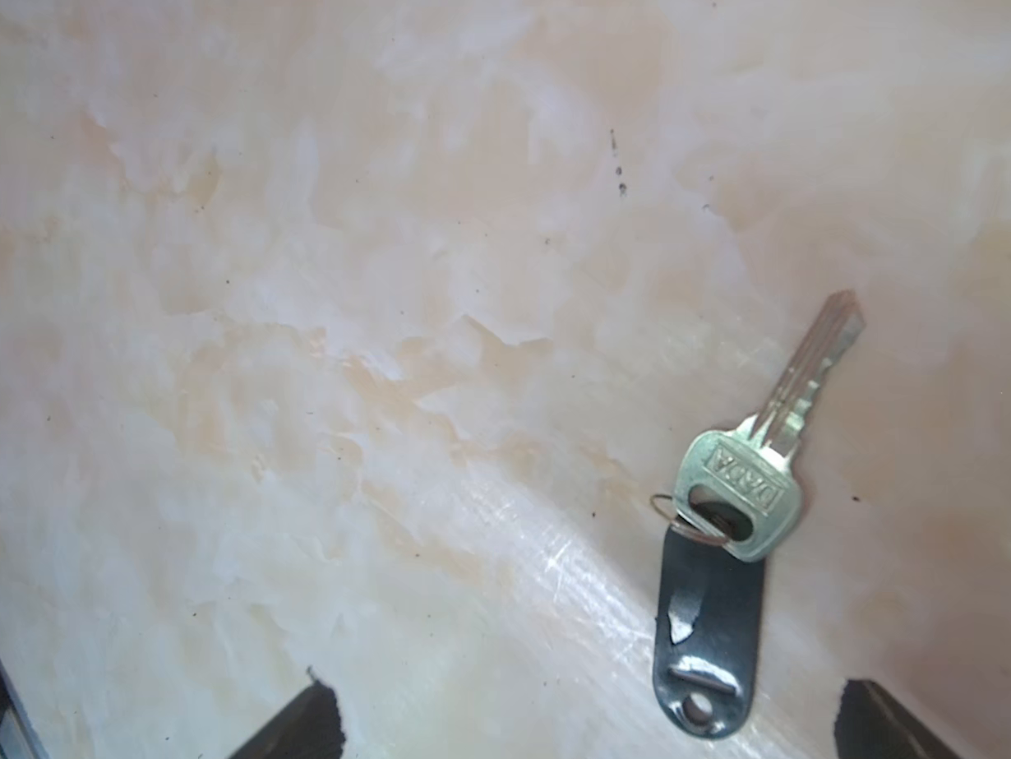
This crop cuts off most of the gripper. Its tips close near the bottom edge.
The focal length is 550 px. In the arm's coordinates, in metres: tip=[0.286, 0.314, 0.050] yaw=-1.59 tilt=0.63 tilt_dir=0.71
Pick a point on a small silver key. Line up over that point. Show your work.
Small silver key: at (736, 474)
Spot straight below the gripper: (652, 628)
Gap right in the image ≈ 0.018 m
Gap up in the image ≈ 0.035 m
Image right, in the arm's axes = (cos(yaw), sin(yaw)) = (cos(-1.59), sin(-1.59)) = (-0.019, -1.000)
Image up, in the arm's axes = (-sin(yaw), cos(yaw)) = (1.000, -0.019)
Move = gap right × image right + gap up × image up = 0.018 × (-0.019, -1.000) + 0.035 × (1.000, -0.019) = (0.035, -0.019) m
New position = tip + move = (0.286, 0.314) + (0.035, -0.019) = (0.321, 0.295) m
Distance to move = √(0.035² + (-0.019)²) = 0.040 m
Lined up to begin with (within 0.02 m)? 0.040 ≥ 0.02, so no
